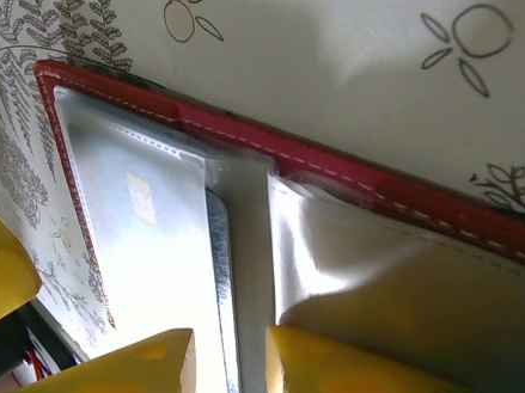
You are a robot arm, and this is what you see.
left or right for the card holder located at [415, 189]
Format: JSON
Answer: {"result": "right"}
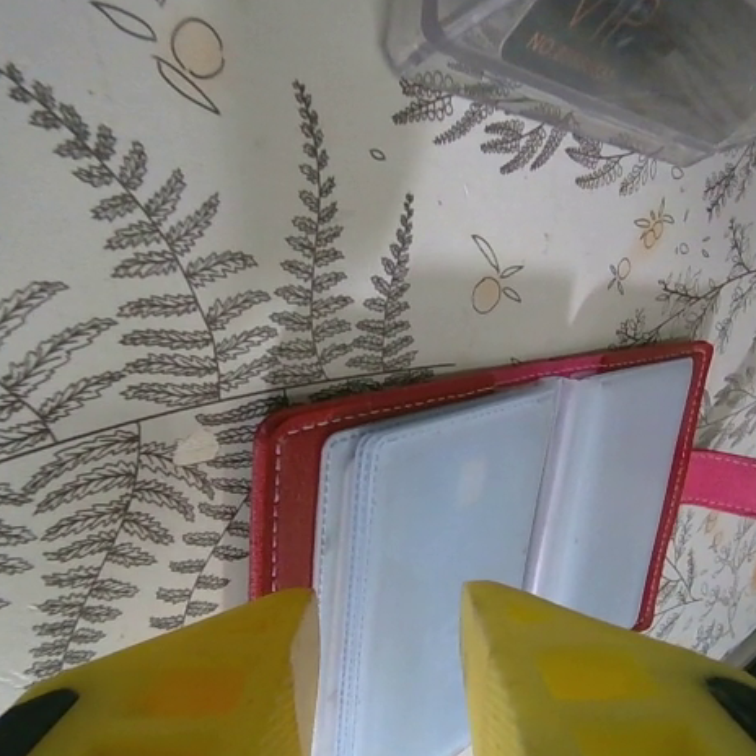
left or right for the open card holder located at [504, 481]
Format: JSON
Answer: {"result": "right"}
